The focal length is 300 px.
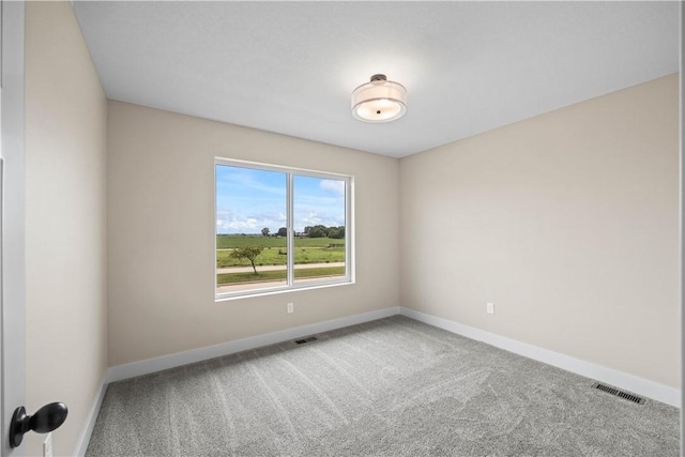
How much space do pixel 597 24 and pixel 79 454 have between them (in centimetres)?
394

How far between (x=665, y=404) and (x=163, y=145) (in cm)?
479

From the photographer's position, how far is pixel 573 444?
1.92 m

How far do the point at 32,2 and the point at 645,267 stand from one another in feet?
13.4

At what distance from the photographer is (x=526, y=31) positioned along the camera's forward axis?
1.84 meters

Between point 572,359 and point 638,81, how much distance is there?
8.11 ft

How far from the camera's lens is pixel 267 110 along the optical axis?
2990 mm

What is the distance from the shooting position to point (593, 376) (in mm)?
2729

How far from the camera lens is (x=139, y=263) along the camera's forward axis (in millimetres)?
2816

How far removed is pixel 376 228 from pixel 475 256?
146 centimetres

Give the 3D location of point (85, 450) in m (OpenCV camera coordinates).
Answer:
(-1.58, 1.36, 1.86)

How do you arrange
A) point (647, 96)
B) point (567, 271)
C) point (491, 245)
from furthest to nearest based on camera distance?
1. point (491, 245)
2. point (567, 271)
3. point (647, 96)

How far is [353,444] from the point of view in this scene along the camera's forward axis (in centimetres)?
193

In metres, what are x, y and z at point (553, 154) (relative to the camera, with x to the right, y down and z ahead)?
(2.11, -0.74, 3.01)

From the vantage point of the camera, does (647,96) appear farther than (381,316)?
No

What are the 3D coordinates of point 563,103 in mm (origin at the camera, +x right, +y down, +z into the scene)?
(2071, -1174, 2832)

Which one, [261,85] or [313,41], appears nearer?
[313,41]

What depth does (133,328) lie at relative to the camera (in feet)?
9.14

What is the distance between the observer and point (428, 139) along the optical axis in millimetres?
3912

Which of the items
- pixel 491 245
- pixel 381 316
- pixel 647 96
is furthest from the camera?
pixel 381 316

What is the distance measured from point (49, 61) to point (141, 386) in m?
2.48

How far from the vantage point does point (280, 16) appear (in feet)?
5.64

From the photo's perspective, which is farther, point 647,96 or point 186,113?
point 186,113
